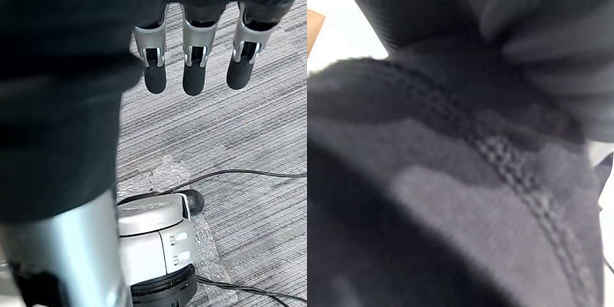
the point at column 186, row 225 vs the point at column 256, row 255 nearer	point at column 186, row 225
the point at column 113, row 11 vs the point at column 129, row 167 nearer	point at column 113, row 11
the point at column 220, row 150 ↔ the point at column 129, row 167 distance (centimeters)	23.7
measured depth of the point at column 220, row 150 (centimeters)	67.5
